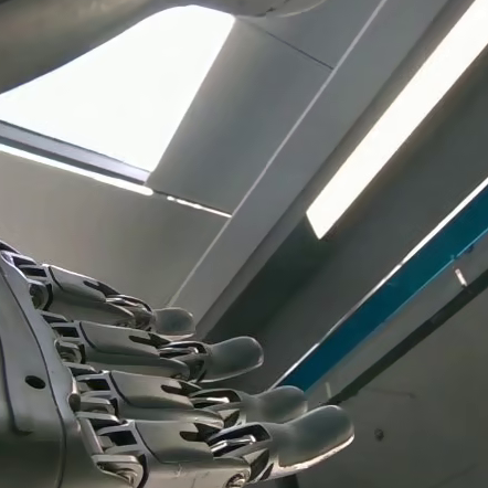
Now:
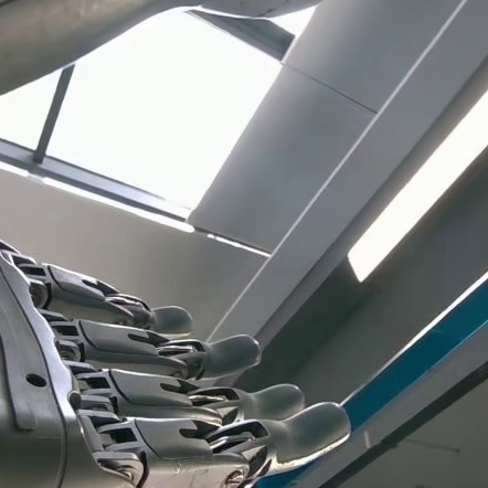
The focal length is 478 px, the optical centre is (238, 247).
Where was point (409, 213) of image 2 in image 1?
[364, 169]
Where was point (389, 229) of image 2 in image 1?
[345, 185]
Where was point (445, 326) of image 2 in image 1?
[399, 278]
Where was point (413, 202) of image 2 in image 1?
[368, 158]
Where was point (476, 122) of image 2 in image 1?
[428, 76]
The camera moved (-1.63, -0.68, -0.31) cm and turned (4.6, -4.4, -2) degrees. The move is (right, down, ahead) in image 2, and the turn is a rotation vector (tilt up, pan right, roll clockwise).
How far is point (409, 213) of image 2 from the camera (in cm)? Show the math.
In image 1: (364, 169)
Lens distortion: small
Corrected for the turn = (364, 169) rotated by (-4.6, 4.4, 2) degrees = (405, 212)
Parallax in x = 405 - 409 = -4 px, too small to triangulate
Depth by eye ≈ 204.5 cm
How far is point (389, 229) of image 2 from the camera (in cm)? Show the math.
In image 1: (345, 185)
Lens distortion: small
Corrected for the turn = (345, 185) rotated by (-4.6, 4.4, 2) degrees = (385, 227)
Parallax in x = 385 - 389 = -4 px, too small to triangulate
Depth by eye ≈ 210.3 cm
